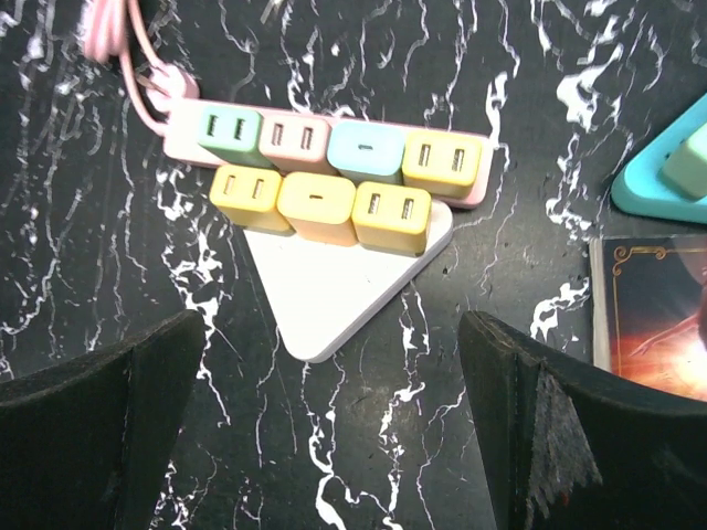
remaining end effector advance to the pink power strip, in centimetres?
18.5 cm
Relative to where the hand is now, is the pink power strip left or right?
Left
